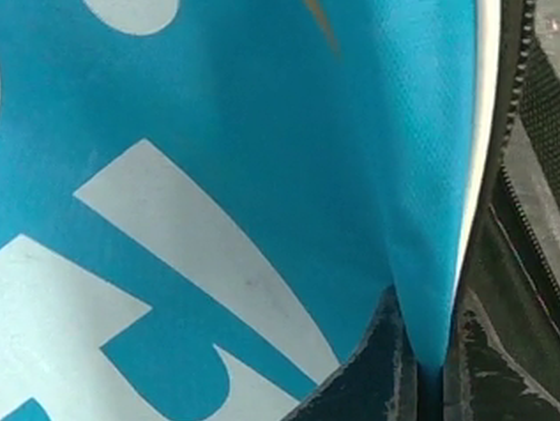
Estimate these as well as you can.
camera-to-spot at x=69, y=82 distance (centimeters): 19.8
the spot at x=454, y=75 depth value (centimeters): 9.8
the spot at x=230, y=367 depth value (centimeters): 20.4
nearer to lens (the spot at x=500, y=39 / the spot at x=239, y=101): spot at x=500, y=39
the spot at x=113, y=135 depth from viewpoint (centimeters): 20.0
